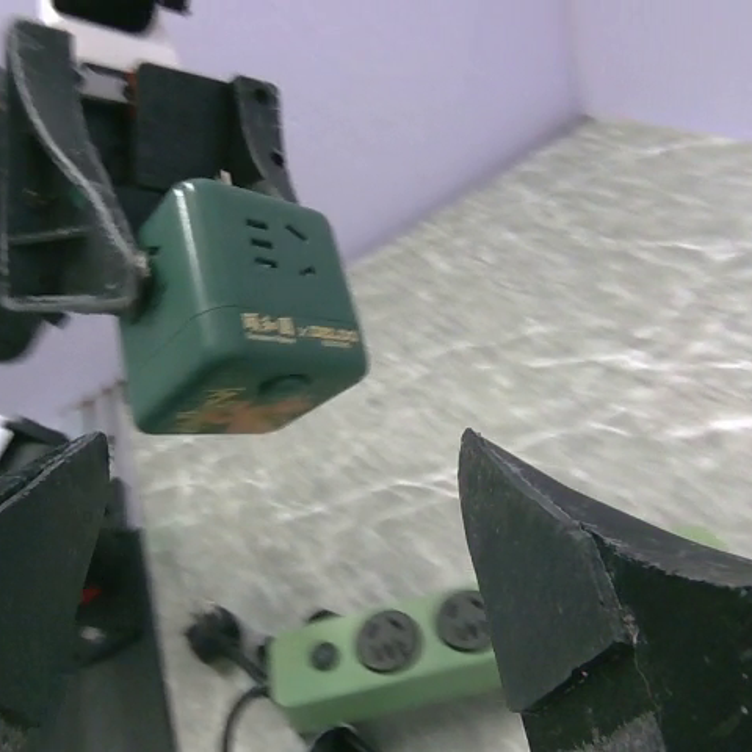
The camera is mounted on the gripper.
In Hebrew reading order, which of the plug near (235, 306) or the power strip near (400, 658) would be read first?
the power strip

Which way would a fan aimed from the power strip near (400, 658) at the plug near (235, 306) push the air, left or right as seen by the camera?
left

